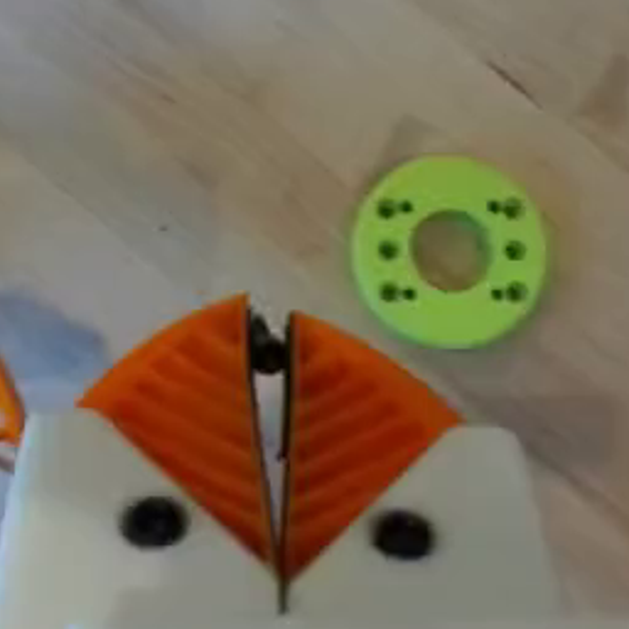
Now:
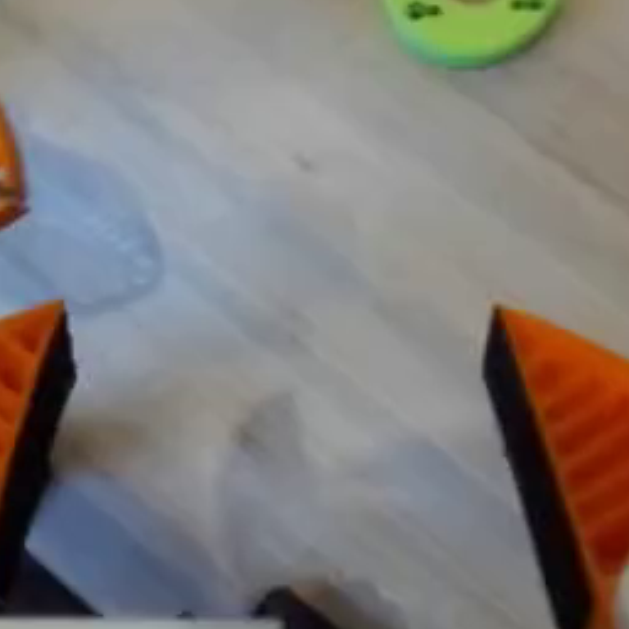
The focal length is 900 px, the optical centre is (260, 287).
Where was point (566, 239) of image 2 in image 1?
[537, 549]
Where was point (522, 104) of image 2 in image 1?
[494, 394]
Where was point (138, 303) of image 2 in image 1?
hidden
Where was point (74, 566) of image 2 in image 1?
out of view
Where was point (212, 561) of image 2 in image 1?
out of view
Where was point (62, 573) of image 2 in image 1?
out of view
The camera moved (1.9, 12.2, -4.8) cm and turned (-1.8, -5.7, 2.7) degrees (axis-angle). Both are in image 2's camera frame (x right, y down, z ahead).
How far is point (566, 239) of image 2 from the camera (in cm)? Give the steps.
Match in image 1: (537, 549)
Lens distortion: small
Corrected for the turn = (537, 549) rotated by (1.8, 5.7, -2.7) degrees = (647, 512)
Disparity in y = 512 − 239 = 273 px
Pixels from centre = 512 − 287 = 225 px
Depth = (focal length × move down − pixels from centre × move ahead) / disparity = (900 × 12.2 − 225 × (-4.8)) / 273 = (10980 − (-1080)) / 273 = 12060 / 273 = 44.2 cm
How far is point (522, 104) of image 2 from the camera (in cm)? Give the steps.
Match in image 1: (494, 394)
Lens distortion: small
Corrected for the turn = (494, 394) rotated by (1.8, 5.7, -2.7) degrees = (596, 355)
Disparity in y = 355 − 104 = 251 px
Pixels from centre = 355 − 287 = 68 px
Depth = (focal length × move down − pixels from centre × move ahead) / disparity = (900 × 12.2 − 68 × (-4.8)) / 251 = (10980 − (-326.4)) / 251 = 11306.4 / 251 = 45.0 cm
